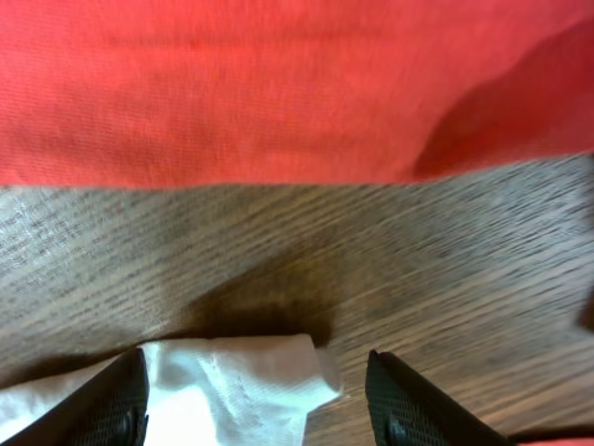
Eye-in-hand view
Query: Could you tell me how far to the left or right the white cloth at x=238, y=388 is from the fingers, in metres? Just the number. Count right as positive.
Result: -0.007
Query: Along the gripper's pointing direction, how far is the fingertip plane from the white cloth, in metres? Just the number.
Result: 0.006
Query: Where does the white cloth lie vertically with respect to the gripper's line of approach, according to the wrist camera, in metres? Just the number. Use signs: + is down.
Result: +0.013
